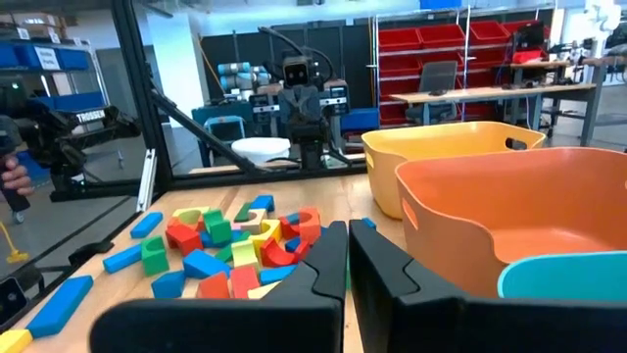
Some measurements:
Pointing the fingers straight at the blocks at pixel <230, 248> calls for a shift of 14 cm left and 21 cm down.
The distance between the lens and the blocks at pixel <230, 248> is 47 cm.
